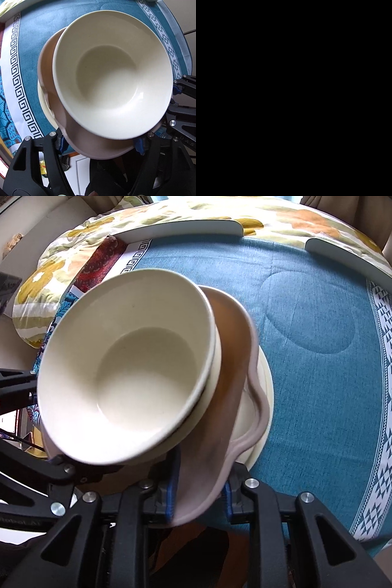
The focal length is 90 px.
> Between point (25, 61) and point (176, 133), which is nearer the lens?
point (176, 133)
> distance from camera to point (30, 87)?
around 13.9 centimetres
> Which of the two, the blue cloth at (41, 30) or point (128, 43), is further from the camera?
the blue cloth at (41, 30)
